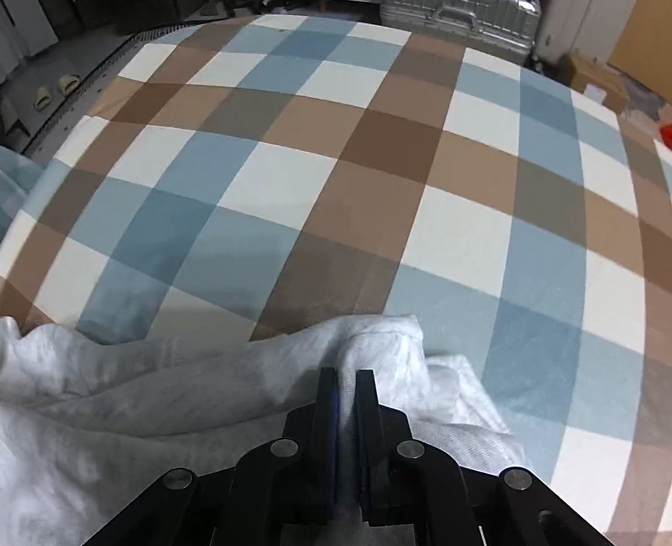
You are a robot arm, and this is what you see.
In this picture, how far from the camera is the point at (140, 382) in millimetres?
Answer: 129 mm
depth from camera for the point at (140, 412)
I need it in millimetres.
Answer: 122 mm
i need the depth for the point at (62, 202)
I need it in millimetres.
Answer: 212 mm
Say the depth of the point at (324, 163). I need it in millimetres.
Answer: 208 mm
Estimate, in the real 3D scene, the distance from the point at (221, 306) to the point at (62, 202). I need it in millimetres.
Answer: 183 mm
